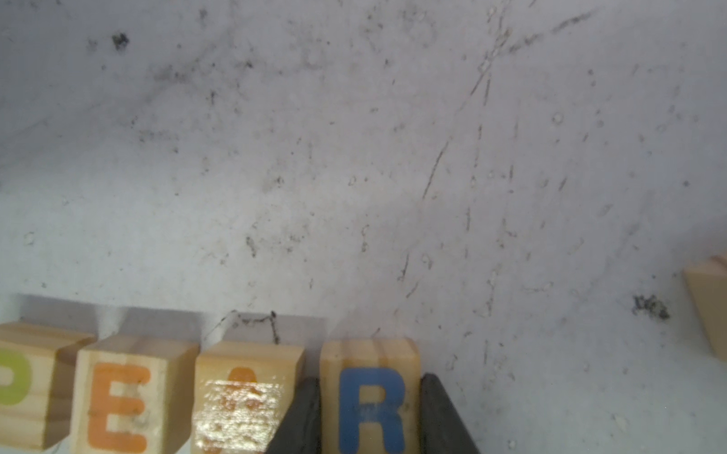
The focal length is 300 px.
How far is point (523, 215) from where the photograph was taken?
0.103 m

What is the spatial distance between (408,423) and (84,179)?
13.3 cm

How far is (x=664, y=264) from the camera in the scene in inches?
3.99

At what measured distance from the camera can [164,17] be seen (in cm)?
10.9

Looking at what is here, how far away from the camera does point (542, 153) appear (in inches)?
4.07

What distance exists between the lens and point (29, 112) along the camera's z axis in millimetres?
110

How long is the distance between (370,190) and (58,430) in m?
0.122

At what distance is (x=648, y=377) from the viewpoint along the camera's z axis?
0.101m

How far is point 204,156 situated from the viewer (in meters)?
0.108

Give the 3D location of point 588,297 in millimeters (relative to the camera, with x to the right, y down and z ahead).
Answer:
(76, 22, 102)

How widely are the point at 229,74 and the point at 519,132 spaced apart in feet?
0.339

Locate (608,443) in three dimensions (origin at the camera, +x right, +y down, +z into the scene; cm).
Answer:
(8.1, 6.7, 10.1)

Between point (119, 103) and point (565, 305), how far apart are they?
0.169 m

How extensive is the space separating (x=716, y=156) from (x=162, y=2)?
0.657 feet

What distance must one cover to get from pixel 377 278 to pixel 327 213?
1.07 inches

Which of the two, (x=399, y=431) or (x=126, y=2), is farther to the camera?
(x=126, y=2)

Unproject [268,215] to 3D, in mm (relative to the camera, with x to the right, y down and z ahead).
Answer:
(-33, -4, 107)

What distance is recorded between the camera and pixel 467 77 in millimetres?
105

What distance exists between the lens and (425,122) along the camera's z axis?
105 millimetres
